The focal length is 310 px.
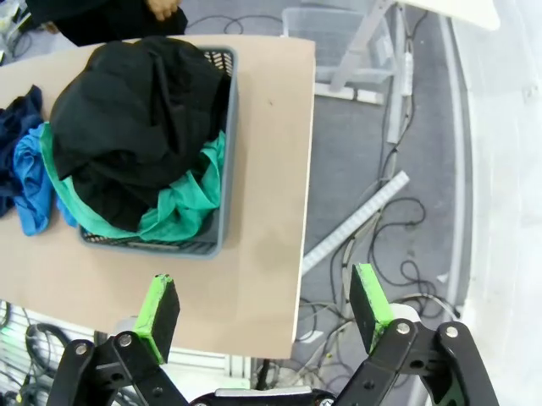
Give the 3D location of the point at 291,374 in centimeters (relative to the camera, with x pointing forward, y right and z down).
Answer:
(139.7, 10.3, 81.9)

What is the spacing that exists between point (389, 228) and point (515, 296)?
0.702 metres

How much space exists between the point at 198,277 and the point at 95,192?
0.774ft

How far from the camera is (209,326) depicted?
0.511m

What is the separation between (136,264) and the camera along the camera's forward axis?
513 millimetres

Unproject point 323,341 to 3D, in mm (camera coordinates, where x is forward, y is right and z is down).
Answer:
(1405, 258, 638)

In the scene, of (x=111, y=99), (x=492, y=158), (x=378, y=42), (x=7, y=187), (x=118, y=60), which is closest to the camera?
(x=111, y=99)

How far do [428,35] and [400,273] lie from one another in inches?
54.37

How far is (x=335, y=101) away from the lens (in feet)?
4.768

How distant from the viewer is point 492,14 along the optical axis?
53.6cm

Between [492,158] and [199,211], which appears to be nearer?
[199,211]

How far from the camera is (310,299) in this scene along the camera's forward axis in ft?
4.677

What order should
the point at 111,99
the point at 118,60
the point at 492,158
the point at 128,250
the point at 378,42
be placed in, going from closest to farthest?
the point at 111,99 → the point at 118,60 → the point at 128,250 → the point at 492,158 → the point at 378,42

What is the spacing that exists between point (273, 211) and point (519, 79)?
50.93 inches

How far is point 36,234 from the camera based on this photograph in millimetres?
514

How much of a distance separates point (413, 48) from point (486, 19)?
40.92 inches

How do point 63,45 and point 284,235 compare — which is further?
point 63,45

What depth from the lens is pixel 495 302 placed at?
1.088m

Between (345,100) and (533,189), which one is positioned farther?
(345,100)

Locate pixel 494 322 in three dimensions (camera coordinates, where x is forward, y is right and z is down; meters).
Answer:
(1.070, 1.011, 0.507)

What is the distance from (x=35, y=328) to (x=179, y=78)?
0.783 metres

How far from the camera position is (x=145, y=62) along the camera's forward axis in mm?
331

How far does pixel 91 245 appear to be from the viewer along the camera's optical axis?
15.33 inches
